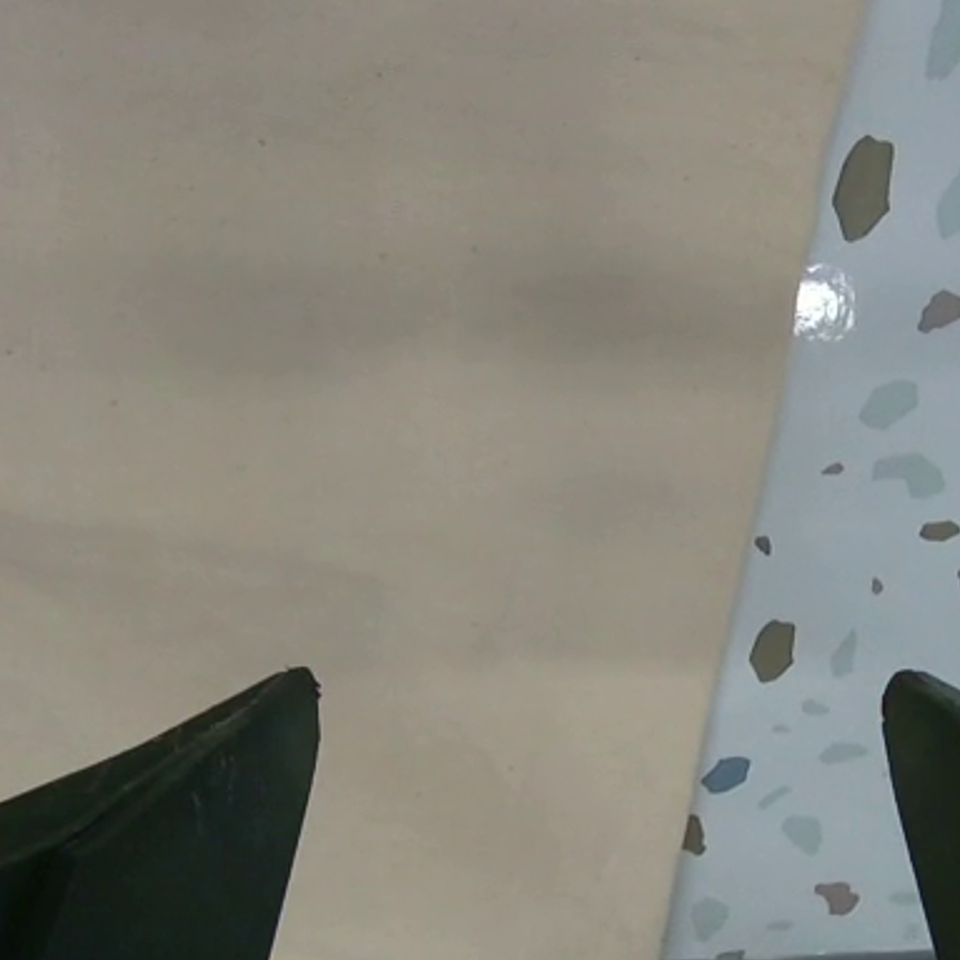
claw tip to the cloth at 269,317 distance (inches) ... 4
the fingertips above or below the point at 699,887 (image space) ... above
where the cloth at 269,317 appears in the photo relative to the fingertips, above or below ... above
